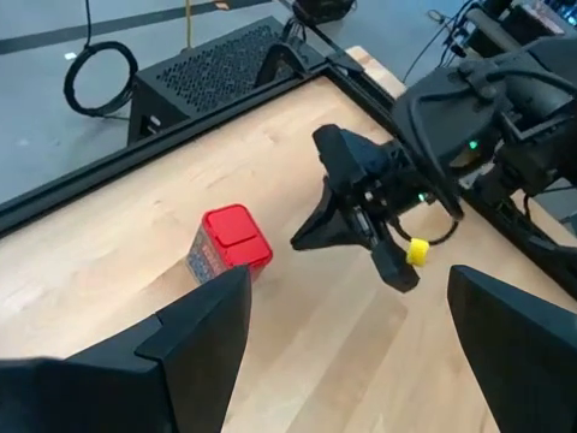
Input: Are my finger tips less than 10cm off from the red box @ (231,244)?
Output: no
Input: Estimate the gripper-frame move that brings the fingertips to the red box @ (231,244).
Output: 7.8cm to the left, then 7.3cm down, then 19.8cm forward
